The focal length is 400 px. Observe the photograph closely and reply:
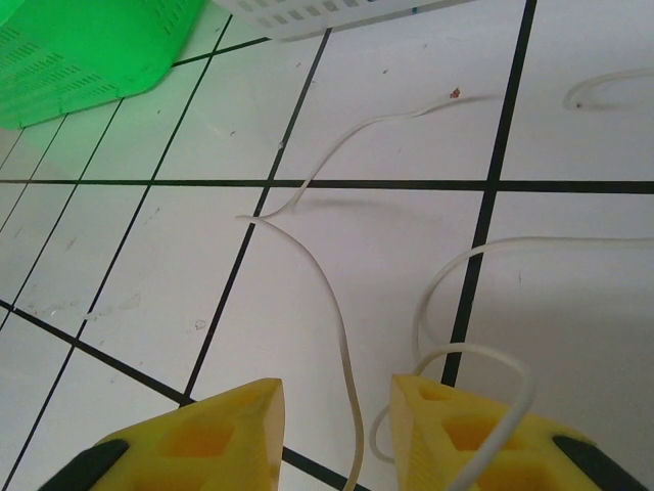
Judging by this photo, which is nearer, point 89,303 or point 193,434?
point 193,434

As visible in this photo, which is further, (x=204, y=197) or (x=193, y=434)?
(x=204, y=197)

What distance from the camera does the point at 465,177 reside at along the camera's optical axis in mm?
137

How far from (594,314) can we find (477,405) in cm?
5.0

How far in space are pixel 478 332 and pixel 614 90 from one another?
8.5cm

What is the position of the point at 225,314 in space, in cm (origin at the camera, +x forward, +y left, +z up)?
(16.9, 4.2, -2.7)

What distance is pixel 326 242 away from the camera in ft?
0.51

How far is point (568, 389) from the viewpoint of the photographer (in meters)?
0.10

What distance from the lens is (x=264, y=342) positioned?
0.501 ft

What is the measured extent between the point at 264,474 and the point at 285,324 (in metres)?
0.08

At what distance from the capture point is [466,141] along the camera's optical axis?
0.14 m

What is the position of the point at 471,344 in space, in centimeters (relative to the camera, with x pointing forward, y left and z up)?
(11.4, -4.1, -2.7)

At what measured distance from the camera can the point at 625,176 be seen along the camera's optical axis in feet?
0.36

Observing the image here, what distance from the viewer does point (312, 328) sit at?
0.14m

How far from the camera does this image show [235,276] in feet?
0.57

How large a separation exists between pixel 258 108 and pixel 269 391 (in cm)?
17.3

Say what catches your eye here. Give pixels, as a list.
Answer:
- thin white cable [327, 287]

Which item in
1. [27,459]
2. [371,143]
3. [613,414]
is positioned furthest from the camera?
[27,459]
